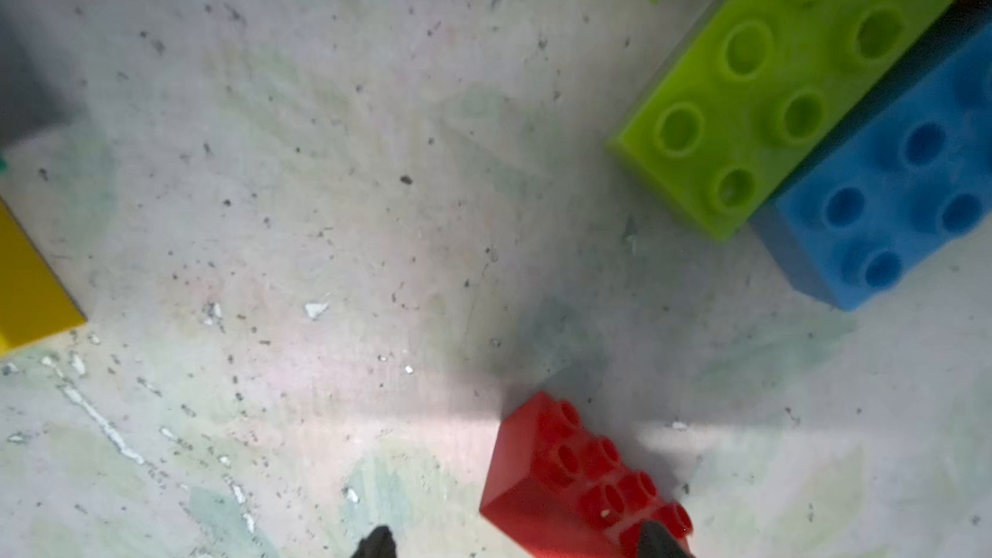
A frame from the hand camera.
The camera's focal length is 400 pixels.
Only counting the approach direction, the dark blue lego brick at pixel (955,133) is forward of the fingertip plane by 20 millimetres.
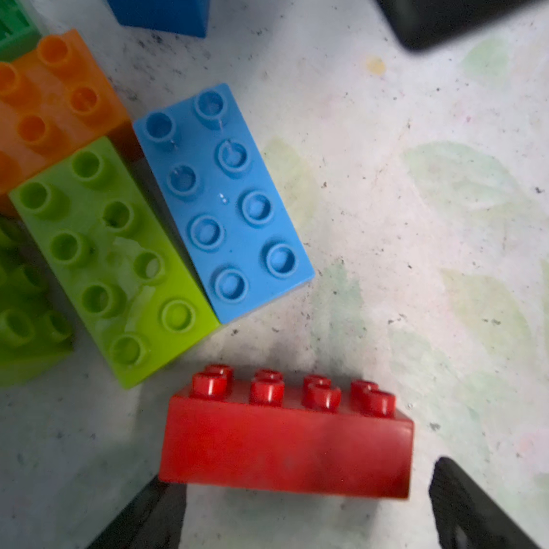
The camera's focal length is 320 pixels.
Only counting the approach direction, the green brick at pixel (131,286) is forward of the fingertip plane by 16 millimetres.
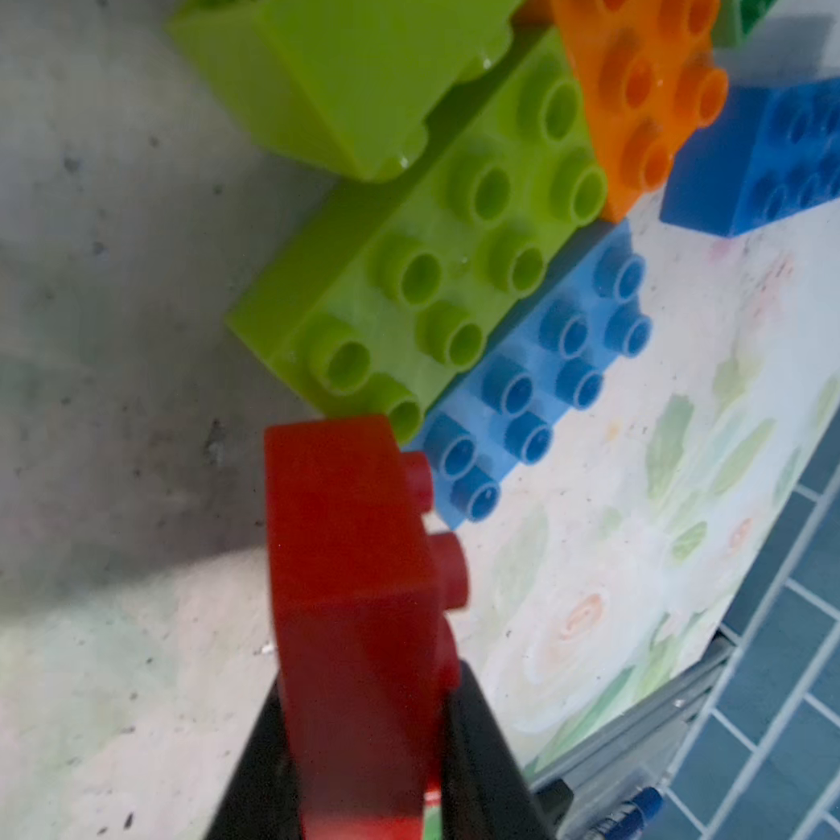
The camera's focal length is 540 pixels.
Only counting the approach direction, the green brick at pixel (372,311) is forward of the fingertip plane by 15 millimetres.
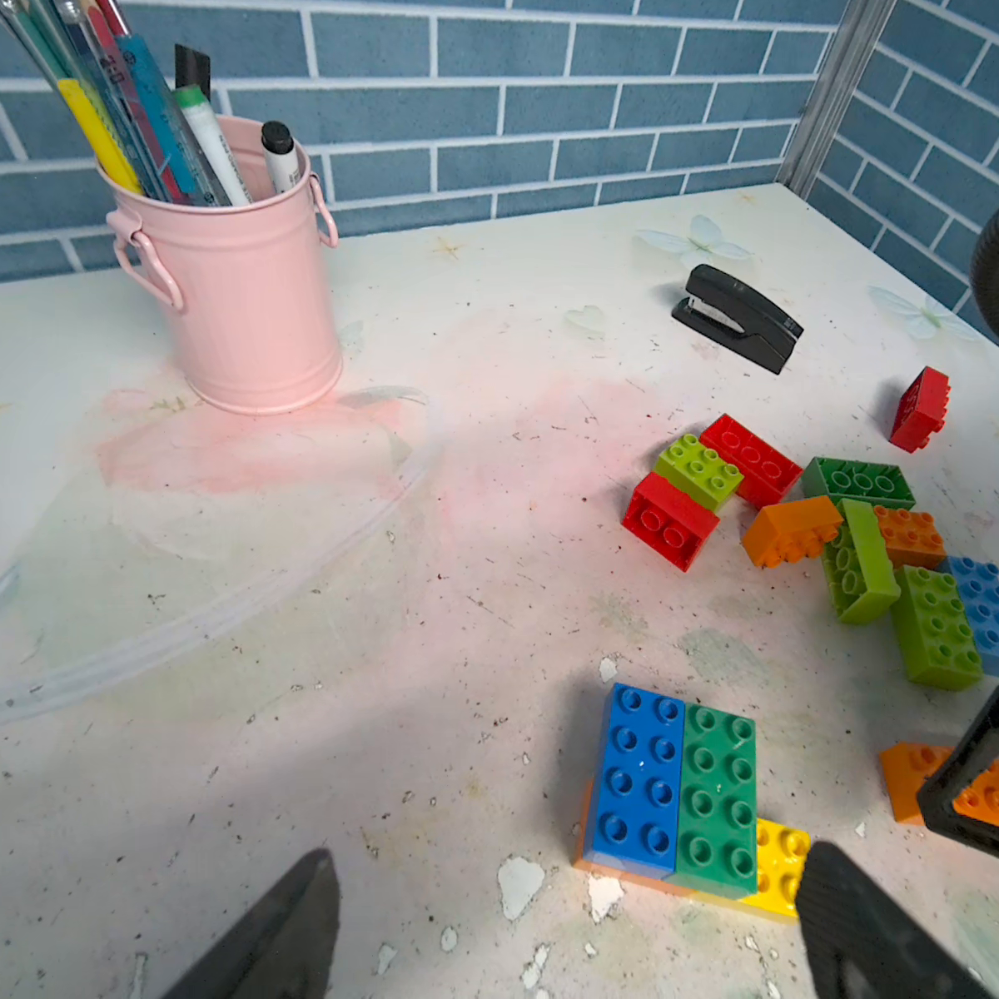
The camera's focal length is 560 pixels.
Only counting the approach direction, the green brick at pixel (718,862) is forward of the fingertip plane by 74 millimetres.
